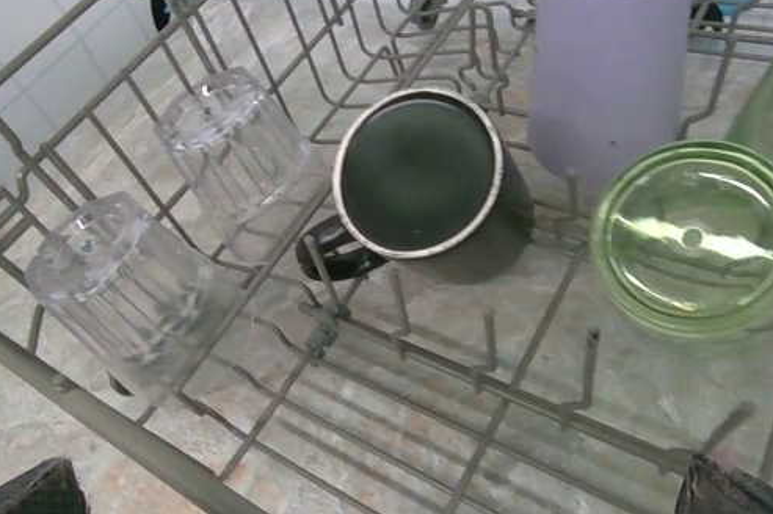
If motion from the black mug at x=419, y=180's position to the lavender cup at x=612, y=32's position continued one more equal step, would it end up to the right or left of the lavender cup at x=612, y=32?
right
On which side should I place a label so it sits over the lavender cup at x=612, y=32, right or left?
right
